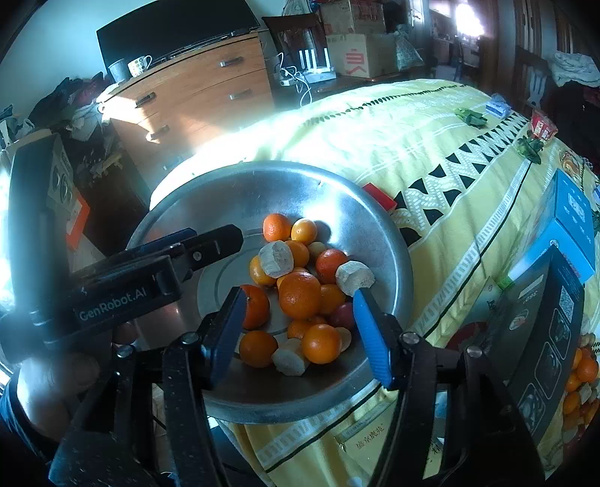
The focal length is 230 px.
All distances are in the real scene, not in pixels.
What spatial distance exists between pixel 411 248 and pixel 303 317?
16.6 cm

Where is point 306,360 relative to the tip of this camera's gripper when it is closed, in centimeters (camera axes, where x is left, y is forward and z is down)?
(-0.8, 4.6, 6.7)

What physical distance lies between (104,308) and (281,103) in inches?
52.69

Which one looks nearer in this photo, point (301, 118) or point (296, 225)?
point (296, 225)

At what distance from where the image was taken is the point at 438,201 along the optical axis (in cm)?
32.0

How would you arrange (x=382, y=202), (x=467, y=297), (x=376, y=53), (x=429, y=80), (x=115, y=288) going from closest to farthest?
(x=115, y=288) < (x=467, y=297) < (x=382, y=202) < (x=429, y=80) < (x=376, y=53)

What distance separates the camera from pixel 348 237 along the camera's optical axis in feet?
0.875

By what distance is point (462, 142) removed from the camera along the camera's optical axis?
415 mm

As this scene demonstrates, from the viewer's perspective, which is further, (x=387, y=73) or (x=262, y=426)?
(x=387, y=73)

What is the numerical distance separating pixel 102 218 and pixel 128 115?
21.67 inches

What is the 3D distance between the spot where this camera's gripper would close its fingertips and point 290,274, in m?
0.081

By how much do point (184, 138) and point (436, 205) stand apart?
42.17 inches

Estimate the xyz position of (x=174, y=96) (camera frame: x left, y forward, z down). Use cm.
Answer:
(54.6, 77.6, -63.3)

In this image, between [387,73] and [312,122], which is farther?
[387,73]

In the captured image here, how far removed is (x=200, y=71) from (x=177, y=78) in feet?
0.360

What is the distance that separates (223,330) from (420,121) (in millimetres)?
642

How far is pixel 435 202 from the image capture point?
321mm

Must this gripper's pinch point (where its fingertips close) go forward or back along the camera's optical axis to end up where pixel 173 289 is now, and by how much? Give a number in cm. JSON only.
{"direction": "back", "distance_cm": 5.0}

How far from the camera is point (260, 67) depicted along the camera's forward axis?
895 millimetres

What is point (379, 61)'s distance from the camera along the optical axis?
1.154 metres

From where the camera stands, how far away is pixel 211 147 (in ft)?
1.649

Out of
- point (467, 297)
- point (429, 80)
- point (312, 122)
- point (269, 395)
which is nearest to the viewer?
point (269, 395)

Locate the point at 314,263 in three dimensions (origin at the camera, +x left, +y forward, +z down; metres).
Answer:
(-0.021, 0.266, 0.029)

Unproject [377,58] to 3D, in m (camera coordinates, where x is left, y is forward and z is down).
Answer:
(-0.544, 1.128, -1.211)

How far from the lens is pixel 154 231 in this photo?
8.94 inches

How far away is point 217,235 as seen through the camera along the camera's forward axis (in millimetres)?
129

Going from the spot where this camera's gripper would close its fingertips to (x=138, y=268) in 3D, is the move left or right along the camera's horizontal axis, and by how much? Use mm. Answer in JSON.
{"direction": "left", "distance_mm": 61}
